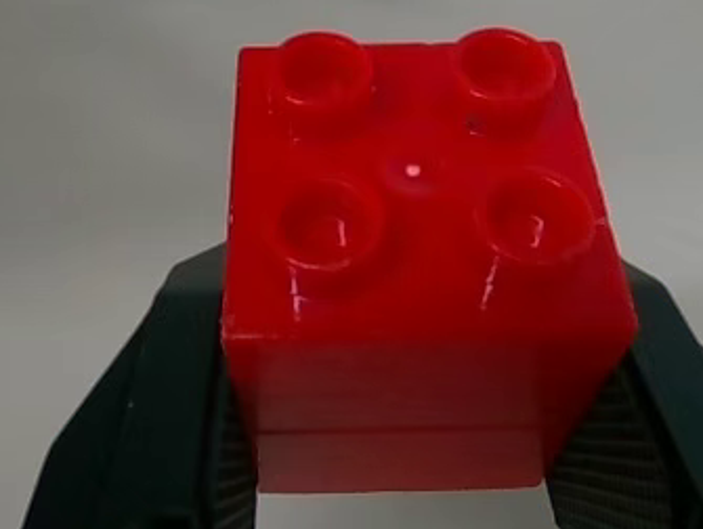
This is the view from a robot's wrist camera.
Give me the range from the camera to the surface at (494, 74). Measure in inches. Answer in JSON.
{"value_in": 3.0}
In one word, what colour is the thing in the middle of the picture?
Red
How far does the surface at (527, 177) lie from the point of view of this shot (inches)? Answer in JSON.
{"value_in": 2.7}
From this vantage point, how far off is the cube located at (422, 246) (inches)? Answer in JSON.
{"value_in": 2.7}
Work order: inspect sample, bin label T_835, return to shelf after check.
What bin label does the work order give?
The work order gives the bin label T_835.
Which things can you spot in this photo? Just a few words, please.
toy brick, gripper fingers, pale background
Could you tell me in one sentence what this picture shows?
A shiny red toy brick with four round studs on top is held between two dark gripper fingers against a pale grey background.
